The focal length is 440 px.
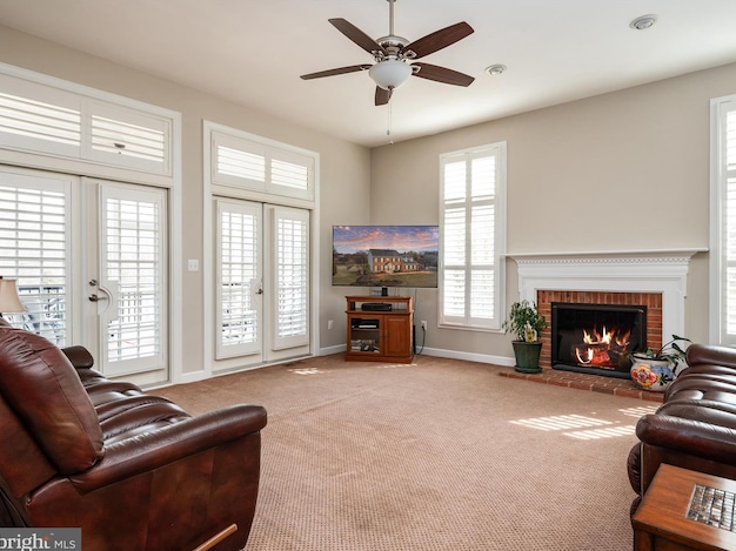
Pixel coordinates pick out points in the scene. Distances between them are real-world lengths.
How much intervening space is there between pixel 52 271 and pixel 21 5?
194 cm

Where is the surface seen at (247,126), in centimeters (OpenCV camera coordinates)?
(-137, -170, 503)

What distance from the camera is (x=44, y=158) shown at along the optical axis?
354 cm

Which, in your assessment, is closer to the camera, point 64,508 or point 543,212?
point 64,508

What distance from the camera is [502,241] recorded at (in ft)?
17.5

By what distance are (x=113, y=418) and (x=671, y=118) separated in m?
5.09

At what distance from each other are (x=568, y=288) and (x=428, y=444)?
9.34 ft

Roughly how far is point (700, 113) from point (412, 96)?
106 inches

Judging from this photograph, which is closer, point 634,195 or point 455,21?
point 455,21

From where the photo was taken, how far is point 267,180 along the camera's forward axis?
525 cm

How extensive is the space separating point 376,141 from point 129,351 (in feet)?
13.7

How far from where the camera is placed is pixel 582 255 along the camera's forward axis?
186 inches

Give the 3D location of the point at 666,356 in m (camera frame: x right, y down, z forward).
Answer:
(2.77, 0.75, 4.13)

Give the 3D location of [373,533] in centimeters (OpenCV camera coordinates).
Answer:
(2, 111, 189)

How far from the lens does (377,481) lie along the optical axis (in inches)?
93.6

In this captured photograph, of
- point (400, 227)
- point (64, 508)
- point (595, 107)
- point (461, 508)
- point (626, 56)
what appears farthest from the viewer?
point (400, 227)

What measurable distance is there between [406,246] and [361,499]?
3737 mm

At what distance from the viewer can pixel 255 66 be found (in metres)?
3.99

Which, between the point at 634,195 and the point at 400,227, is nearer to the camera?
the point at 634,195

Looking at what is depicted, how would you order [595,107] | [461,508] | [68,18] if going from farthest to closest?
[595,107], [68,18], [461,508]

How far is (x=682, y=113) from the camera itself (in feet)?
13.8

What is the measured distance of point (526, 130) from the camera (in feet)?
16.9

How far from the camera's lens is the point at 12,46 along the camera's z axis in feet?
11.1
